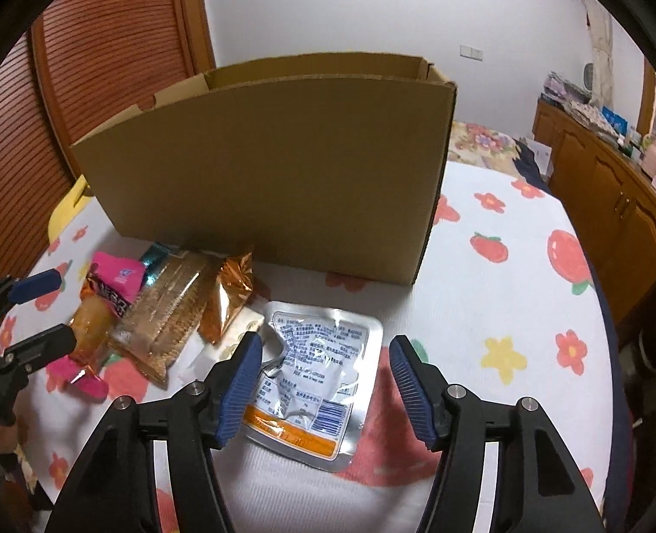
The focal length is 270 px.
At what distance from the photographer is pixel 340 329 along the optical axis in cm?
13.4

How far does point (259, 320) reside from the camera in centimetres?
14.3

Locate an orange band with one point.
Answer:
[292, 432]

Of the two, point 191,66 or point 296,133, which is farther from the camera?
point 191,66

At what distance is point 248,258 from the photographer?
6.00 inches

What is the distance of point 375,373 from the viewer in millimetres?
122

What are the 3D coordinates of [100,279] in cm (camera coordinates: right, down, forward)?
(-18.1, 0.9, 15.3)

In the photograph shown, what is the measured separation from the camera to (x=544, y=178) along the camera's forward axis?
1.293 m

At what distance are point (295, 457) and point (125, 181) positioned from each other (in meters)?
0.222

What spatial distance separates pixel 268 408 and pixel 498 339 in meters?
0.139

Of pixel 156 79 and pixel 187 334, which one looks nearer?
pixel 187 334

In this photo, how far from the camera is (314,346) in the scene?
12.7 cm

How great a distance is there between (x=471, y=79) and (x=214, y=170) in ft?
6.847

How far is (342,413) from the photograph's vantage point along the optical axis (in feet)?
0.357

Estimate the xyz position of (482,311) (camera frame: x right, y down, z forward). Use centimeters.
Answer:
(10.1, 2.9, 15.0)

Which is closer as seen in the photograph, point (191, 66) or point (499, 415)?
point (499, 415)

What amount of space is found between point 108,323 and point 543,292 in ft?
1.058

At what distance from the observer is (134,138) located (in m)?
0.120
